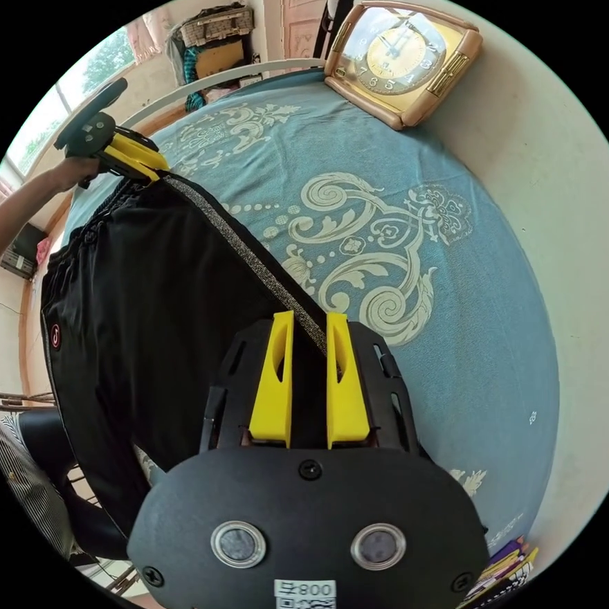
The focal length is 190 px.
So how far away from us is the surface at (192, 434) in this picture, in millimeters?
approx. 171 mm
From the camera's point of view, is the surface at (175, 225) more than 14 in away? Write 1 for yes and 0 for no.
0
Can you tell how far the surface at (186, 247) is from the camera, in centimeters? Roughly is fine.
approx. 22 cm
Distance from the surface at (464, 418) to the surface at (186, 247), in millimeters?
approx. 421 mm
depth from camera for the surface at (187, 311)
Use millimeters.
approx. 204 mm
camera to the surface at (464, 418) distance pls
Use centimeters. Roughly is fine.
approx. 17 cm
